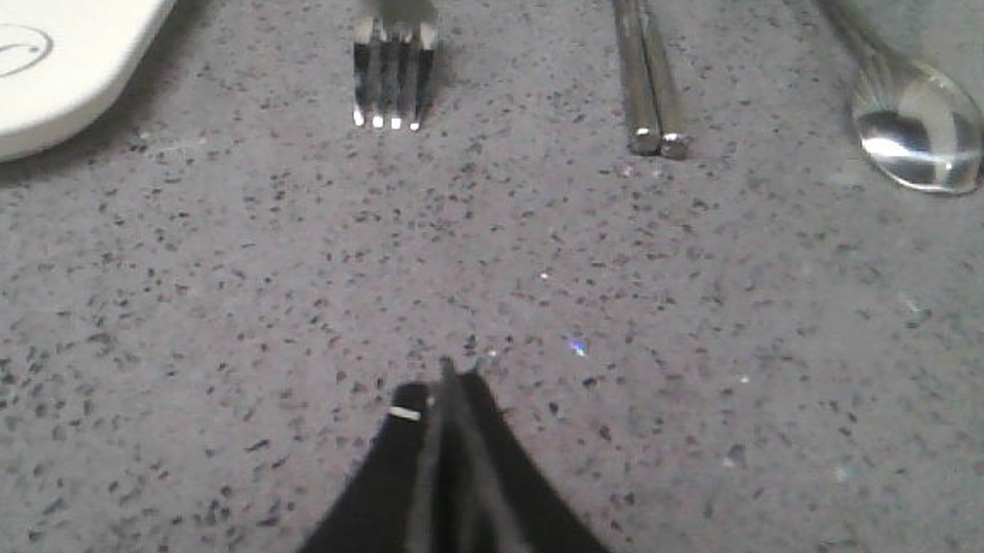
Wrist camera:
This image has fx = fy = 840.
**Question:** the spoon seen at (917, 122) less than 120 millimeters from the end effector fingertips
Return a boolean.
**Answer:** False

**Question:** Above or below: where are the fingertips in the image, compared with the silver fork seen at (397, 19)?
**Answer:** Below.

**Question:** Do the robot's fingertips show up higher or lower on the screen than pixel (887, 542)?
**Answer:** Higher.

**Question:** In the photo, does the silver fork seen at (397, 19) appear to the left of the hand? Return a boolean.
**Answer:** True

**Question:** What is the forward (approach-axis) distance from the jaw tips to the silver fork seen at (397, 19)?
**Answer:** 14.1 centimeters.

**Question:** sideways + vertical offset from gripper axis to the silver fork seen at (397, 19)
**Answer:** Left: 1.3 centimeters / up: 3.9 centimeters.

